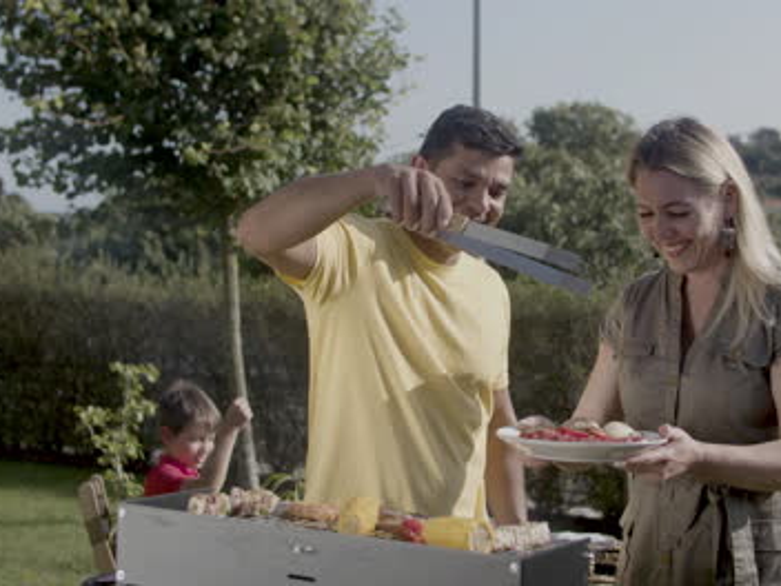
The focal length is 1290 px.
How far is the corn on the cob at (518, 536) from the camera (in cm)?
183.0
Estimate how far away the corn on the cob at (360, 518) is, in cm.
189.7
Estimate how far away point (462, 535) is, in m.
1.801
